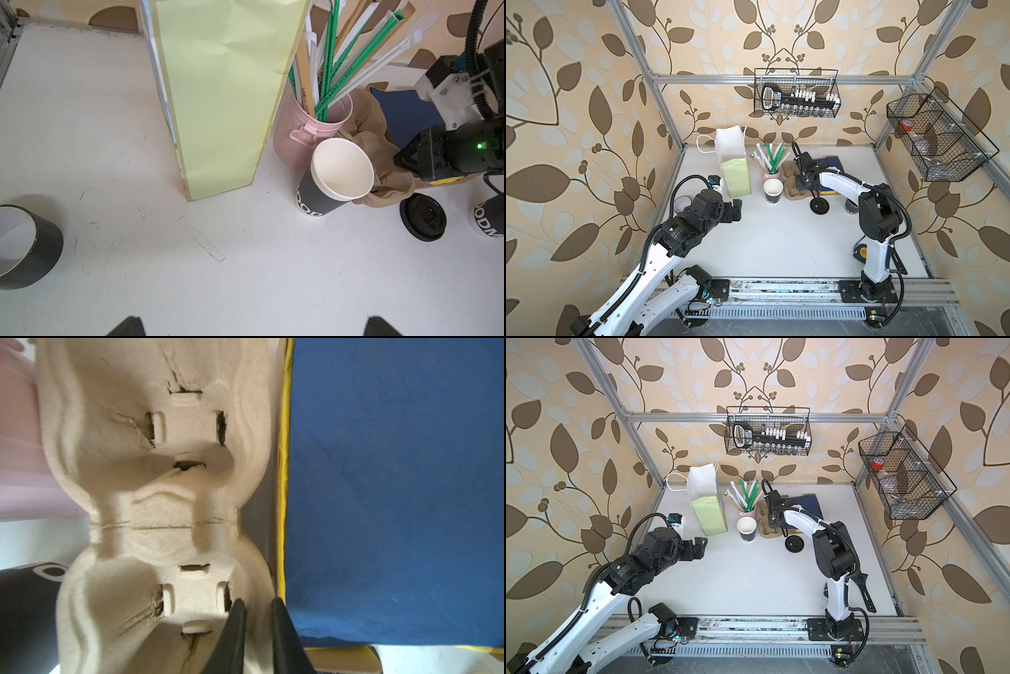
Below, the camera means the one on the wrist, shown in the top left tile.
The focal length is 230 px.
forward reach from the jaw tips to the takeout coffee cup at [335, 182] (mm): 214
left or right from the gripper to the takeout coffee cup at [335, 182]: right
